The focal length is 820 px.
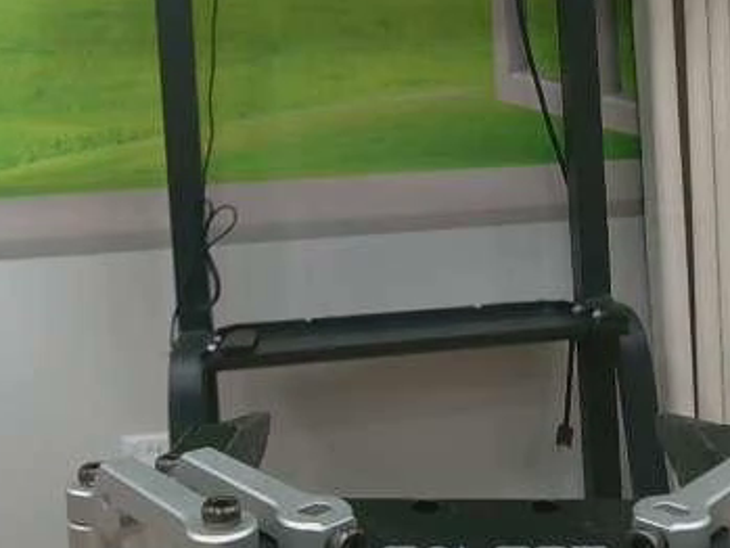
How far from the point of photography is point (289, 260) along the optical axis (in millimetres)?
1152

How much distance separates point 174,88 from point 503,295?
1.729 ft

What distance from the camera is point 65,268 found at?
3.729 feet

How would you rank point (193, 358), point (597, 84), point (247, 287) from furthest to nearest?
1. point (247, 287)
2. point (597, 84)
3. point (193, 358)

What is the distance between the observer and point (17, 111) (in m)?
1.116

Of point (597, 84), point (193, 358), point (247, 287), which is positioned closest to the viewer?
point (193, 358)

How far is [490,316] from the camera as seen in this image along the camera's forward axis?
3.306 ft

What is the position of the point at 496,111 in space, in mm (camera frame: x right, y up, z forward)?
(187, 232, 1149)

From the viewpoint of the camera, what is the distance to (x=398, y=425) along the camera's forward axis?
3.854ft

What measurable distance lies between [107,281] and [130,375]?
133 millimetres

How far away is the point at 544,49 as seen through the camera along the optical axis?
113.8cm

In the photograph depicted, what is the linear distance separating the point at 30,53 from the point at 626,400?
889mm

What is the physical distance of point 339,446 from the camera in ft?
3.850

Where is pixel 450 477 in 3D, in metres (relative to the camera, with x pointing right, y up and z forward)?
(0.124, -0.293, 1.185)

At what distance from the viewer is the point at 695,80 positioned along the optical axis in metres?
1.029

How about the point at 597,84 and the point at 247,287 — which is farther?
the point at 247,287

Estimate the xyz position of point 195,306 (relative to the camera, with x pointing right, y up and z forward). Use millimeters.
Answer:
(-202, -38, 1002)

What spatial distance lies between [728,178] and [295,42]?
2.003 feet

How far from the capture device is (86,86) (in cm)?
111.8

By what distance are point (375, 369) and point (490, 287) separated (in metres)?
0.200

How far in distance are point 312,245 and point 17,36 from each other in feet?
1.576

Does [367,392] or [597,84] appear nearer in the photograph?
[597,84]

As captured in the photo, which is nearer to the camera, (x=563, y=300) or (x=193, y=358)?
(x=193, y=358)
